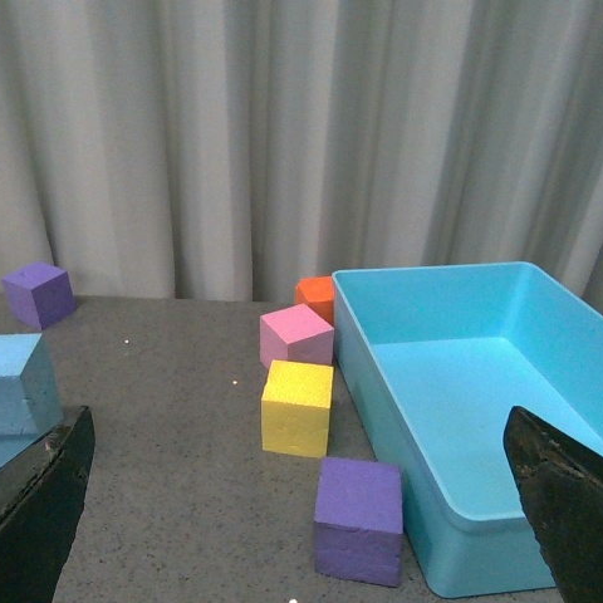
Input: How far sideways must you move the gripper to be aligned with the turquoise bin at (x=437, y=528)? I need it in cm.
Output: 11.2 to the right
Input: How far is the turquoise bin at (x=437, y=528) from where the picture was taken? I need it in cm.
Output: 31.6
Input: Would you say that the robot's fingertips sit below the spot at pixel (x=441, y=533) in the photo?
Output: no
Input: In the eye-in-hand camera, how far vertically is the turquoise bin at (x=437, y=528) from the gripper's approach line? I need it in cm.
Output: 21.0 down
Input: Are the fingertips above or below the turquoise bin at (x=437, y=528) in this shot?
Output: above
